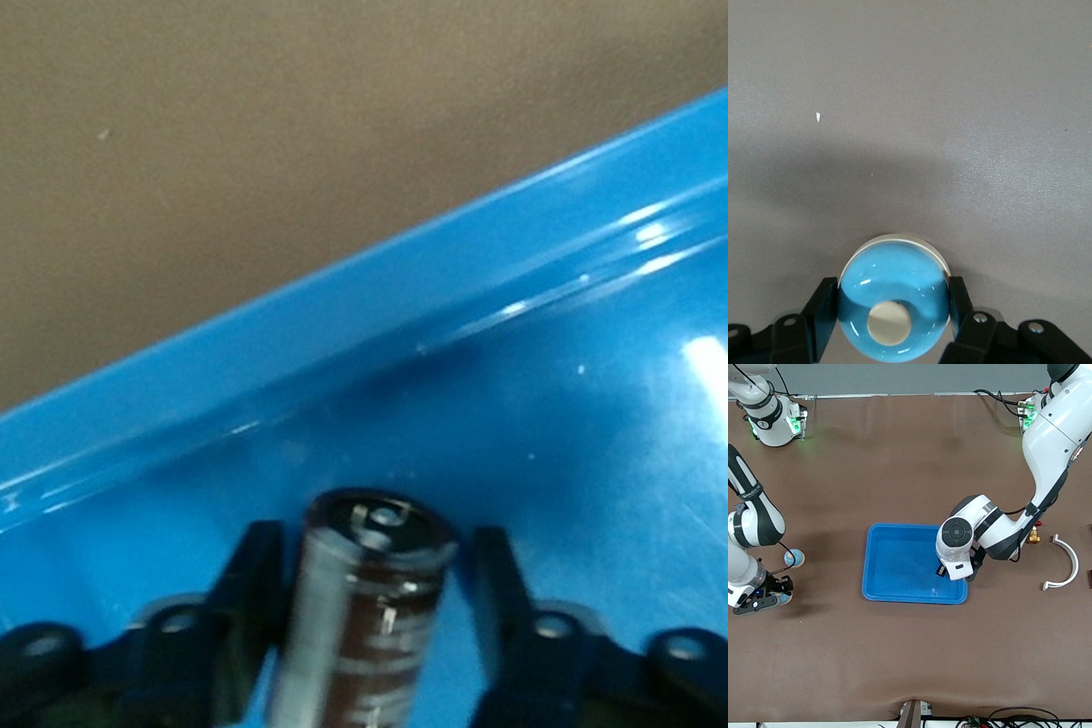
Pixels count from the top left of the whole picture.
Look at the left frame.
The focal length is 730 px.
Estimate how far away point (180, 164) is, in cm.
15.0
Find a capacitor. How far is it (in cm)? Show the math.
Pixel: (359, 641)
Opposite edges: (290, 614), (427, 642)
Span in pixels = √((427 - 290)² + (642 - 614)²) = 140 px
Real span ≈ 2.6 cm
Distance from the camera = focal length × real span / span in pixels = 730 × 2.6 / 140 = 13.6 cm
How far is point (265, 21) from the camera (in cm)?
14.2
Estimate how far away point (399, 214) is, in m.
0.145
